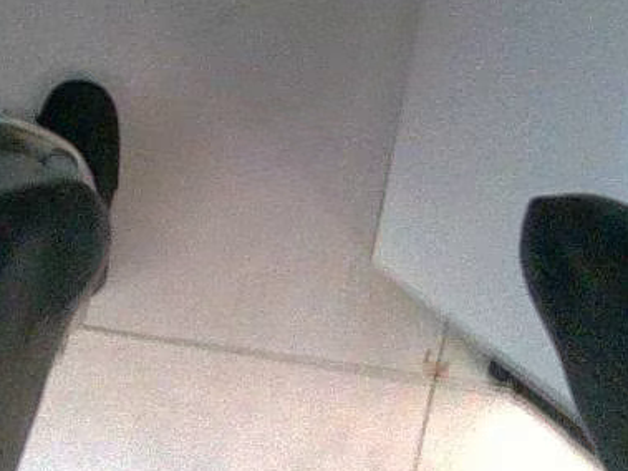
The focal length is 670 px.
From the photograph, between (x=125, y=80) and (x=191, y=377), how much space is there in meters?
0.281

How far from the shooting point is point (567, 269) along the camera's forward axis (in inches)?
3.83

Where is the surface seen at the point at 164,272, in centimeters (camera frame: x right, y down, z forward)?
(-14.3, 3.5, 63.5)

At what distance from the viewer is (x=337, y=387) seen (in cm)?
66.3

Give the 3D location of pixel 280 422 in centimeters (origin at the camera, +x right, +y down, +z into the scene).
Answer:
(-3.4, 17.7, 66.2)

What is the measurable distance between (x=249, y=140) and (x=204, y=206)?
0.075 metres

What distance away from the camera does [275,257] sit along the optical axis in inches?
25.58

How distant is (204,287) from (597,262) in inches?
22.74

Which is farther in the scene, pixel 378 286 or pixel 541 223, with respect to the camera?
pixel 378 286

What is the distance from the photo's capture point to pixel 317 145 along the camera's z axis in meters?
0.619

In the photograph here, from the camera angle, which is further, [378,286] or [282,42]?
[378,286]

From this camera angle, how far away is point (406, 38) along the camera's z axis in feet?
1.958

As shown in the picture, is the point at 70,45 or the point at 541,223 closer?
the point at 541,223

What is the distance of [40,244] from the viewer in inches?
3.09

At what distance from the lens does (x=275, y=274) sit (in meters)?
0.656

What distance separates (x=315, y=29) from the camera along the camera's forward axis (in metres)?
0.588

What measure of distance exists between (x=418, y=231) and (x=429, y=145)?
7.0 cm

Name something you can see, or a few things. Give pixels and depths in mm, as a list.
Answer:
- pale tiled floor (237, 392): 655 mm
